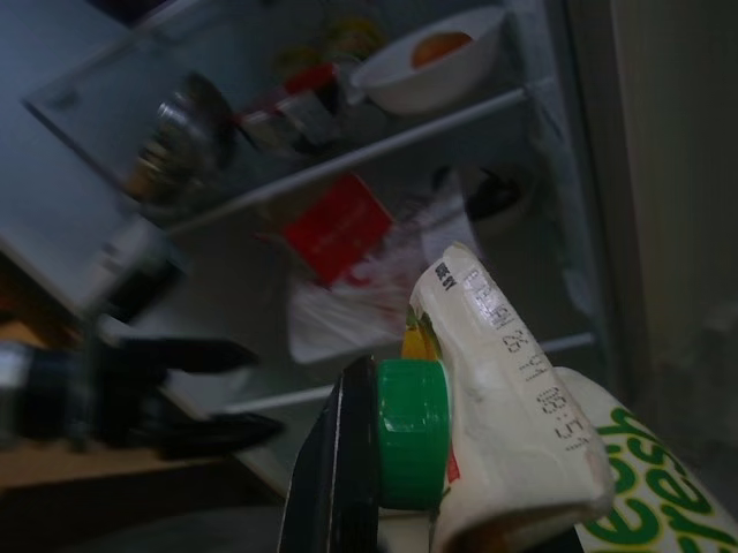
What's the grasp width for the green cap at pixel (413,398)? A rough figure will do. The green cap at pixel (413,398) is approximately 1 centimeter in width.
